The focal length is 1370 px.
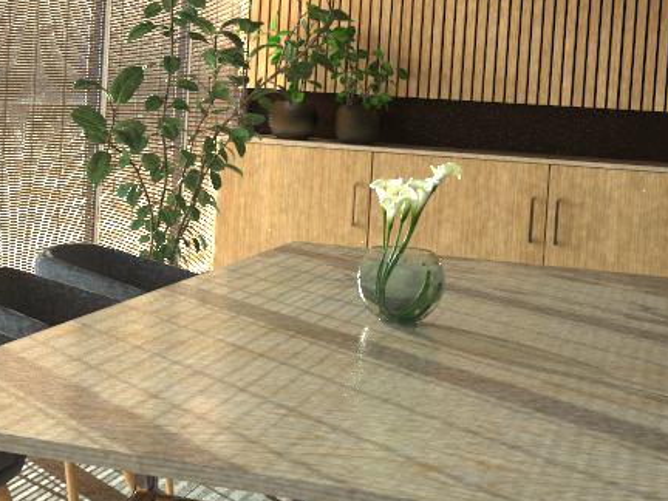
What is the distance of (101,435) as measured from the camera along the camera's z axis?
2.98 metres

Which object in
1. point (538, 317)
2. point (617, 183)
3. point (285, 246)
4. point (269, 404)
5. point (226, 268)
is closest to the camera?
point (269, 404)

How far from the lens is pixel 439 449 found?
311 centimetres

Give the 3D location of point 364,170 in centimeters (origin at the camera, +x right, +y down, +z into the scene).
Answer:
(21, -58, 1000)

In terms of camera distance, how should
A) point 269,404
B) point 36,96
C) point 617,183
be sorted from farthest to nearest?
point 617,183 → point 36,96 → point 269,404

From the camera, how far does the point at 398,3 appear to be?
1042 cm

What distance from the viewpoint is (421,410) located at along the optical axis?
3.46 metres

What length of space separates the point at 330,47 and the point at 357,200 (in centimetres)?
133

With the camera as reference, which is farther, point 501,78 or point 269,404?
point 501,78

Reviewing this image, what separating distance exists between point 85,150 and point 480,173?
3.12 metres

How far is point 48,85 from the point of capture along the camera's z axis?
24.0 feet

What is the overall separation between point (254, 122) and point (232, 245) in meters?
2.16

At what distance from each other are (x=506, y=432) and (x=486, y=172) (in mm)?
6597

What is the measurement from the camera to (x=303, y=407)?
133 inches

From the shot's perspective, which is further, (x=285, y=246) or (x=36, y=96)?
(x=36, y=96)

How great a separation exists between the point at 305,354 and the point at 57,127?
3875 millimetres

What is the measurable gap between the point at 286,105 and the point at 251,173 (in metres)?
0.58

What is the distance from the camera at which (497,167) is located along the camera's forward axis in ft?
32.1

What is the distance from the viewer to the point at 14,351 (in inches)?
148

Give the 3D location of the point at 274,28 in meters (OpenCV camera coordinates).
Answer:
(-0.45, -1.69, 10.40)

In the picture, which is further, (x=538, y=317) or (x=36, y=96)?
(x=36, y=96)

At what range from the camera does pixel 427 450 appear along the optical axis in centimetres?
309

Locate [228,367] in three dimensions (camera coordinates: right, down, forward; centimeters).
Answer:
(-29, 32, 377)
